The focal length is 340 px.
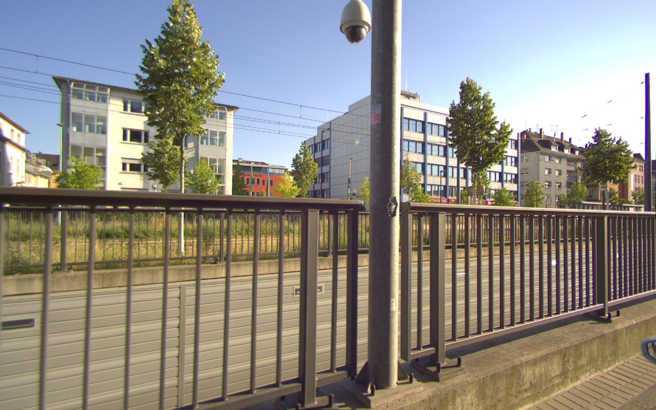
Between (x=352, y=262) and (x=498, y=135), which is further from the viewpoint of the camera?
(x=498, y=135)

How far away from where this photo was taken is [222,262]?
6.50m

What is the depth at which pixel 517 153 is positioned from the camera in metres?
75.9

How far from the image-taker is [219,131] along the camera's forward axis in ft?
130

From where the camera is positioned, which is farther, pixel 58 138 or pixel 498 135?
pixel 58 138

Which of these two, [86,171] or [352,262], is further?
[86,171]

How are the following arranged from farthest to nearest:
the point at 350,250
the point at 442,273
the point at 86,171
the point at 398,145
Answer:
the point at 86,171
the point at 442,273
the point at 350,250
the point at 398,145

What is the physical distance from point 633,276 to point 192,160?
3973 centimetres

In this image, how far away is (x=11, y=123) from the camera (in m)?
44.1

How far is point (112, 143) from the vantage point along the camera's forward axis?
34344 mm

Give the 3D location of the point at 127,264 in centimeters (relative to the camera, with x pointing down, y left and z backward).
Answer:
(97, 360, -597)

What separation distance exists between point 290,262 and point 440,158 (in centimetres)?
5475

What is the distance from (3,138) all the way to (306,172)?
4272cm

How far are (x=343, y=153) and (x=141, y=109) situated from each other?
5061 centimetres

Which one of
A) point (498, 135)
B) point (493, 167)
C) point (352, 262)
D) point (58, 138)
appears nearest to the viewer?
point (352, 262)

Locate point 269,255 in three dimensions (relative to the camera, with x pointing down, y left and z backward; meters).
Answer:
(1.03, 1.37, -7.46)

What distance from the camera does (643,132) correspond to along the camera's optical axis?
20.7m

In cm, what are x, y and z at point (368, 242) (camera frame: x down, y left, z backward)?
(87, -97, -868)

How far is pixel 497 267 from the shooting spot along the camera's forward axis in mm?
10760

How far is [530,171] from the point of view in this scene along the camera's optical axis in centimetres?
7354

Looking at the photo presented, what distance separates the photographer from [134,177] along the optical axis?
116ft

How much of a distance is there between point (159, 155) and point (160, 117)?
14.6 m

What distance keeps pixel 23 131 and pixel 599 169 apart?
66.6 meters
